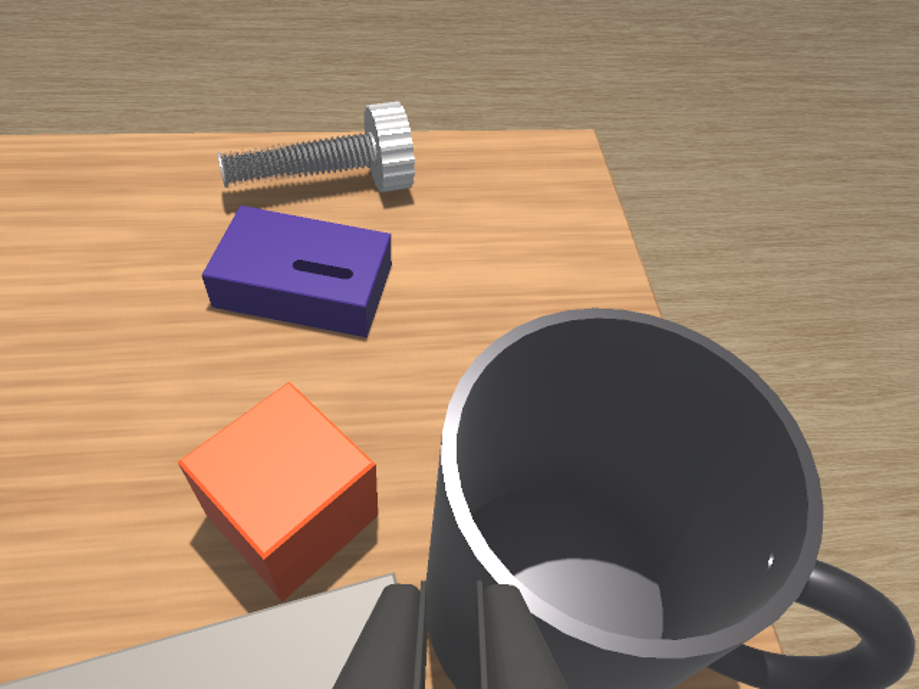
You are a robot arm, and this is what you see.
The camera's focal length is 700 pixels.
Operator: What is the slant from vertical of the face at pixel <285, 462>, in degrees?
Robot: 90 deg
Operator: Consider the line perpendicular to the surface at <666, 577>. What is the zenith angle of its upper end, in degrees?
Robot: 90 deg
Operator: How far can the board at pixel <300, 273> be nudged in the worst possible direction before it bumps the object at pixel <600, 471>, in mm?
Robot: 80 mm
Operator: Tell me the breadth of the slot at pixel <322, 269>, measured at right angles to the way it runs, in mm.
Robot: 6 mm
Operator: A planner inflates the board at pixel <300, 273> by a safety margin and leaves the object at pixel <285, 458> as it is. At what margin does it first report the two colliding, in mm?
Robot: 50 mm
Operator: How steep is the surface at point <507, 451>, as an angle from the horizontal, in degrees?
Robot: 90 deg
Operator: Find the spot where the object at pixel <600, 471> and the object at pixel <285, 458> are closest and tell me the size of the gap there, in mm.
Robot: 22 mm
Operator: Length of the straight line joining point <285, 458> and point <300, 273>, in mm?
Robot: 91 mm
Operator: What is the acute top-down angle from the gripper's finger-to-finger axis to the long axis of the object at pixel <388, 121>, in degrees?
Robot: 18 deg
